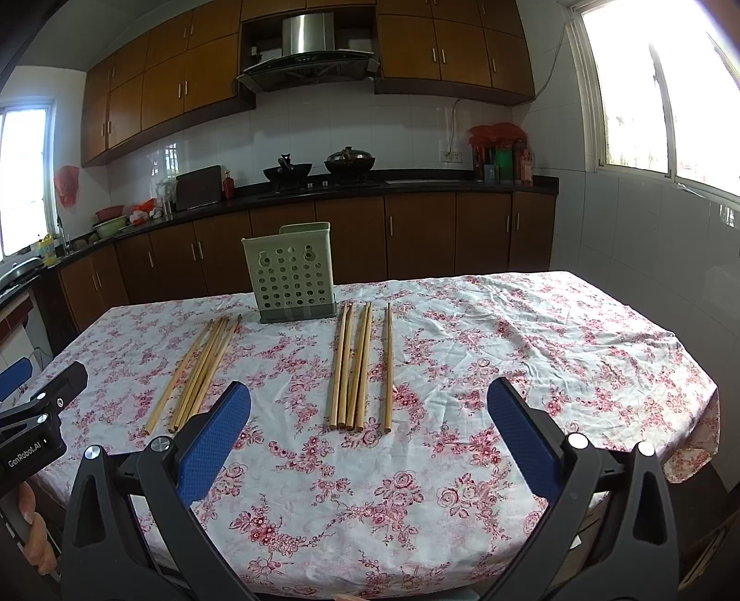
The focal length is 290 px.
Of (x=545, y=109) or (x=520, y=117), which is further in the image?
(x=520, y=117)

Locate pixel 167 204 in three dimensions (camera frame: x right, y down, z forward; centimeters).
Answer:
(-161.3, -76.9, 176.4)

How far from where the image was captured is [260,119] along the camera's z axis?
1.69m

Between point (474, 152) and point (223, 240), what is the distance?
183.0 centimetres

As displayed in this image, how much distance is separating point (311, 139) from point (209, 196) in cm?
87.1

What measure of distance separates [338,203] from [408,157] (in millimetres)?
814

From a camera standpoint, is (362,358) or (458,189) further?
(458,189)

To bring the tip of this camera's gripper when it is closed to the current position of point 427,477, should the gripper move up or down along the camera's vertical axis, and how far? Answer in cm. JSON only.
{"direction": "down", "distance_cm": 10.8}

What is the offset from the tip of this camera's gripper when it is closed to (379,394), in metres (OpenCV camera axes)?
(0.010, 0.063, 0.164)

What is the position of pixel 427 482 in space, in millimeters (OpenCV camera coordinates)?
(47, 146, 193)

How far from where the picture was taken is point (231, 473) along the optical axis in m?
0.20

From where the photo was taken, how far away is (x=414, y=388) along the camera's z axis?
0.971ft

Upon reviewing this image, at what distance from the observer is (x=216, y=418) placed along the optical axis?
0.264 ft

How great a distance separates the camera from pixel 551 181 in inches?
59.63

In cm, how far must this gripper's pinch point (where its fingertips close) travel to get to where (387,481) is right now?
12.9

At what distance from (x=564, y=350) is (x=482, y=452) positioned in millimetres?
212

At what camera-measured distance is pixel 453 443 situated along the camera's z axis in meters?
0.23

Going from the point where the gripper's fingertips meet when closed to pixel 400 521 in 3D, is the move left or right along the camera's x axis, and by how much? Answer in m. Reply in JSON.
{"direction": "right", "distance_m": 0.021}

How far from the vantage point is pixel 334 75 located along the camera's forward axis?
148.5cm

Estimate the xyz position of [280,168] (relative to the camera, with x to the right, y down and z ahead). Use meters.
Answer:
(-0.523, -0.770, 1.489)

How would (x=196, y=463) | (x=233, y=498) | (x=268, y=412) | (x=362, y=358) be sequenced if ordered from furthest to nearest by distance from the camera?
(x=362, y=358)
(x=268, y=412)
(x=233, y=498)
(x=196, y=463)

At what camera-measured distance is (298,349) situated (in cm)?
37.6

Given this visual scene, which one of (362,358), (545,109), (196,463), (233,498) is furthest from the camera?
(545,109)

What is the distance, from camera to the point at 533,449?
0.07 meters

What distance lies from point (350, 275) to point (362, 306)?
118.5 centimetres

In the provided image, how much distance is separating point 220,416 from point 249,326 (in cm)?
38.5
